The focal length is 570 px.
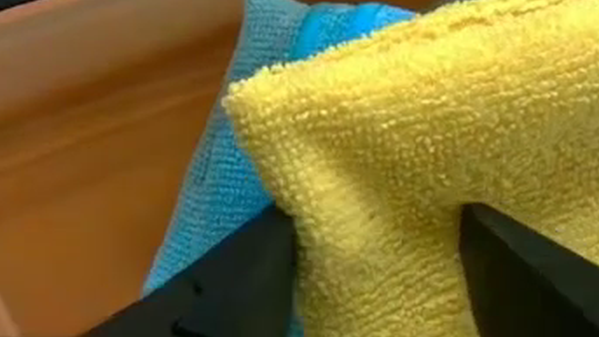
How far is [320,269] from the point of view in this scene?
3.80 inches

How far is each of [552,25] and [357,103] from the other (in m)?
0.04

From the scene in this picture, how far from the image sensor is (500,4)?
0.10m

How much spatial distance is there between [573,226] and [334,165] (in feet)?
0.17

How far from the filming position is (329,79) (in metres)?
0.09

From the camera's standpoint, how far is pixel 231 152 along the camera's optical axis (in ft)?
0.38

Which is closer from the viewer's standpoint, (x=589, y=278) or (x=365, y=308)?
(x=589, y=278)

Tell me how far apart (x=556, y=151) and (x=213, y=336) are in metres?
0.07

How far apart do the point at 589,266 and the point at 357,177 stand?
0.04m

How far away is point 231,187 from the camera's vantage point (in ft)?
0.38

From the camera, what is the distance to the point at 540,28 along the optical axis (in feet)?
0.31

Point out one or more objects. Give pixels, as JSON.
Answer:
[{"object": "teal-blue towel", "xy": [271, 49]}]

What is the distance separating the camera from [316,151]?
0.09 metres

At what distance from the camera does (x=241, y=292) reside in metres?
0.07

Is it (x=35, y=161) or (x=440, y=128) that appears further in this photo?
(x=35, y=161)

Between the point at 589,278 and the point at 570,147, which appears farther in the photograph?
the point at 570,147

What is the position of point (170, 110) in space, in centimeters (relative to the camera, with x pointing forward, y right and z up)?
(17.1, -3.8, 1.7)

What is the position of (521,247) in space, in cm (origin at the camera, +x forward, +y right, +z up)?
(8.3, 3.3, -1.2)
